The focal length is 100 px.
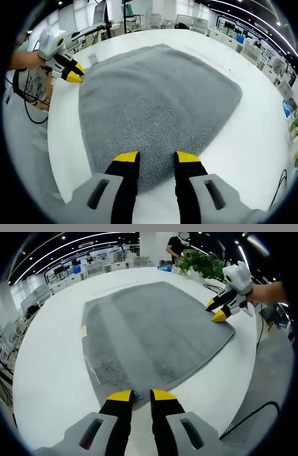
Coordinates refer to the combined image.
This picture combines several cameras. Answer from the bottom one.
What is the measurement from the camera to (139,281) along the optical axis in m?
0.43

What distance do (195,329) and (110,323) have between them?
187mm

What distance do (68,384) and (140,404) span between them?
0.418ft

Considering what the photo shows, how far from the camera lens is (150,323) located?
20.2cm

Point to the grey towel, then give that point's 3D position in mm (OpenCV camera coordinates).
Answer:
(153,332), at (14, -25, 186)

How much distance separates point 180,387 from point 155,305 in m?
0.22

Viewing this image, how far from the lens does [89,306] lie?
0.27m

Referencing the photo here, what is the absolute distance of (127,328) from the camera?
0.19 meters

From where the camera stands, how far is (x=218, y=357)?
0.16 m

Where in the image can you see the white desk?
[51, 367]

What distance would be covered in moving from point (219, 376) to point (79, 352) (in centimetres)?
26.9

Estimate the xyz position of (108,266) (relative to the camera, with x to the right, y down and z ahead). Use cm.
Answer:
(-97.6, -204.1, 179.3)

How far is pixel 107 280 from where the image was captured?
1.590ft

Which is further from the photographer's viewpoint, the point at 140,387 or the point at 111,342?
the point at 111,342

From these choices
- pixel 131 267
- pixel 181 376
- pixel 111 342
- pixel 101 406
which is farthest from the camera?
pixel 131 267

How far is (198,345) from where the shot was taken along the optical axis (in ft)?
0.56

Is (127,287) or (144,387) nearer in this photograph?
(144,387)

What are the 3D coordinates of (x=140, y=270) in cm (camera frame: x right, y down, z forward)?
(-5.6, -67.9, 70.5)

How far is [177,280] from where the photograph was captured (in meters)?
0.50
